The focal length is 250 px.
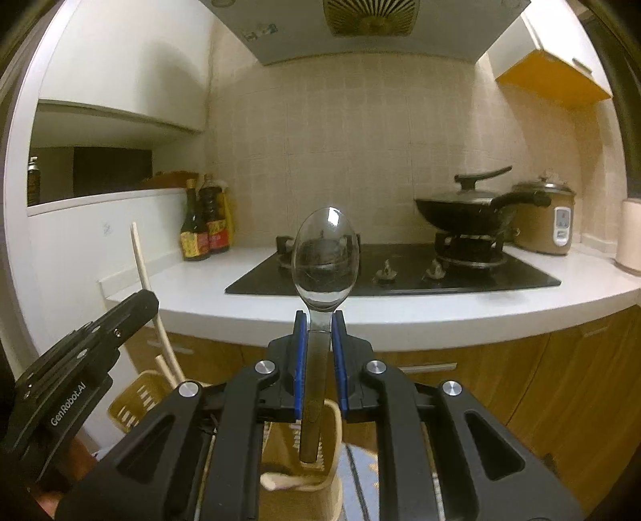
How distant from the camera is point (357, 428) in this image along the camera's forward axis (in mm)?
384

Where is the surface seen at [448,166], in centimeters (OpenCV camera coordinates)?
(47.9, -35.4, 78.4)

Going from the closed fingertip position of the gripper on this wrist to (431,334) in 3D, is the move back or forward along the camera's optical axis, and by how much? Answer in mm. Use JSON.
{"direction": "forward", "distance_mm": 196}

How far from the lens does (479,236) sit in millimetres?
536

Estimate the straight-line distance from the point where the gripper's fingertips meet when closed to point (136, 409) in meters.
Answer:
0.198

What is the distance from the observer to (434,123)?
74.6cm

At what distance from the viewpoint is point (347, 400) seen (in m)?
0.069

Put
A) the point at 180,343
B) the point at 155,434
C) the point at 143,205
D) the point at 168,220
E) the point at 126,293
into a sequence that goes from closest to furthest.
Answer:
the point at 155,434
the point at 180,343
the point at 126,293
the point at 143,205
the point at 168,220

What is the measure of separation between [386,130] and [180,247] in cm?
85.2

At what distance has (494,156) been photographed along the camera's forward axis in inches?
28.74

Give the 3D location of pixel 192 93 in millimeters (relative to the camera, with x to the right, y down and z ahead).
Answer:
(-515, -684, 730)

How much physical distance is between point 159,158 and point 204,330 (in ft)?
3.246

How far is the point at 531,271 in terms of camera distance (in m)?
0.438

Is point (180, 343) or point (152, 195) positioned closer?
point (180, 343)

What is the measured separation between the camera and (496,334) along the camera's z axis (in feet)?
1.013

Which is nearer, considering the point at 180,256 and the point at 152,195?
the point at 152,195

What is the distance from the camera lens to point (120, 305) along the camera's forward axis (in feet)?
0.361

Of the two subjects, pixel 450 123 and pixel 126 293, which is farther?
pixel 450 123

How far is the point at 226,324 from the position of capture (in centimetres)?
37.6

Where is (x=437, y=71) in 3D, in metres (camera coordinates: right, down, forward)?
(0.466, -0.750, 0.675)

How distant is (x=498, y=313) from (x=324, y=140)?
79.2 centimetres

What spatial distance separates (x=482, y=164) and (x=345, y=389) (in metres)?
1.011

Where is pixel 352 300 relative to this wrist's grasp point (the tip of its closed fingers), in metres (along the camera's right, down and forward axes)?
(0.054, 0.029, 0.280)

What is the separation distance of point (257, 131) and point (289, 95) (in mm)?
194

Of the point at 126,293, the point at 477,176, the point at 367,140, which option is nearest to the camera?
the point at 126,293

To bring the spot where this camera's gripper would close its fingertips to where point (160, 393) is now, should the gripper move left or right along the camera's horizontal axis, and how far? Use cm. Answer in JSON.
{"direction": "left", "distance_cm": 15.9}

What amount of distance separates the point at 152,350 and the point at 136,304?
0.491 m
